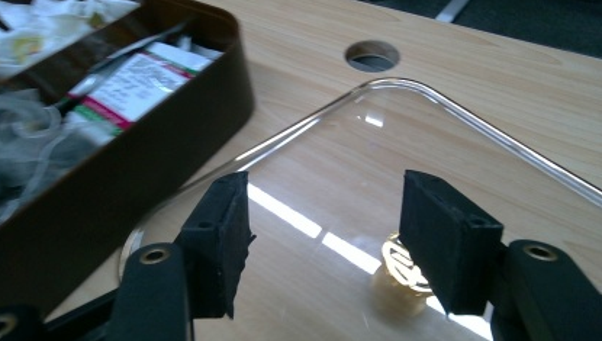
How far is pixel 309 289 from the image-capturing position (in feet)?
0.552

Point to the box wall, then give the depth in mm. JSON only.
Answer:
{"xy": [138, 171], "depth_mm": 176}

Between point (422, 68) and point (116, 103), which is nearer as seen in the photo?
point (116, 103)

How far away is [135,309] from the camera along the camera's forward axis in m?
0.052

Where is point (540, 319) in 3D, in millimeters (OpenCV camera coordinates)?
(39, 24, 51)

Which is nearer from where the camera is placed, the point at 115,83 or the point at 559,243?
the point at 559,243

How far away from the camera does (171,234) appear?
19.2 cm

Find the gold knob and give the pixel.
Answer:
(398, 277)

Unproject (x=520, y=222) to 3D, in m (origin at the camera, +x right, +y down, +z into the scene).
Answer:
(0.128, 0.031, 0.184)

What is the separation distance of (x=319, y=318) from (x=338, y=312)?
0.033 ft

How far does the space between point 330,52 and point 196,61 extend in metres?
0.138

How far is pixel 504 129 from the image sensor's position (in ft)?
0.746

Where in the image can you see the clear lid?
[428, 106]

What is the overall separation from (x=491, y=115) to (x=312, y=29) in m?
0.186

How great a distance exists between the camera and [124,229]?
186mm

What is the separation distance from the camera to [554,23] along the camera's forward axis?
1436 mm

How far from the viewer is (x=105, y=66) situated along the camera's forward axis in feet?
0.692

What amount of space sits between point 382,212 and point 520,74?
18.3 cm

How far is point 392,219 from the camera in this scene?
7.46 inches
